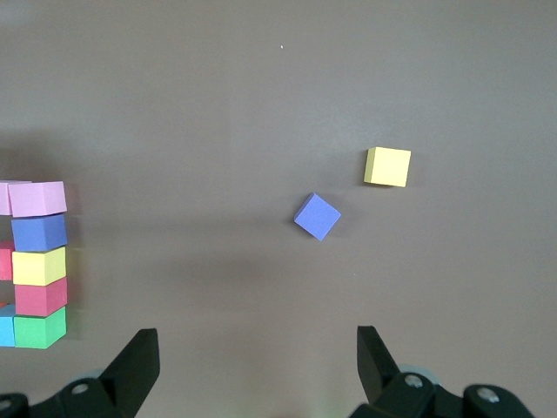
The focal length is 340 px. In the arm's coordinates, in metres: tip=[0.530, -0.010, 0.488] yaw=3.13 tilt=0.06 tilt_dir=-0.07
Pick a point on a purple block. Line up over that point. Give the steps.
Purple block: pixel (316, 217)
Spot straight below the gripper: (287, 212)
Offset right in the picture ≈ 0.052 m
Offset up in the picture ≈ -0.001 m
Picture right, in the arm's axes = (cos(yaw), sin(yaw)) = (cos(3.13), sin(3.13)) = (-1.000, 0.012)
Picture up, in the arm's axes = (-sin(yaw), cos(yaw)) = (-0.012, -1.000)
Move = offset right · picture right + offset up · picture up = 0.052 · (-1.000, 0.012) + (-0.001) · (-0.012, -1.000) = (-0.052, 0.002) m
Target = tip + move = (0.530, -0.010) + (-0.052, 0.002) = (0.478, -0.008) m
Length of the move = √((-0.052)² + 0.002²) = 0.052 m
Lined up already (within 0.02 m)? 0.052 ≥ 0.02, so no
